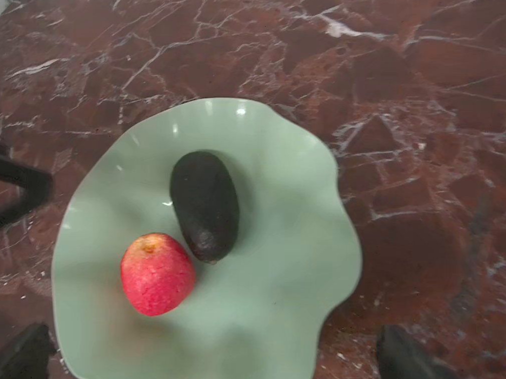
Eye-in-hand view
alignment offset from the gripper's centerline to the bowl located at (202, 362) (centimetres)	left by 0; down by 15
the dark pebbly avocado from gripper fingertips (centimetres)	18
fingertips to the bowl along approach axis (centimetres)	9
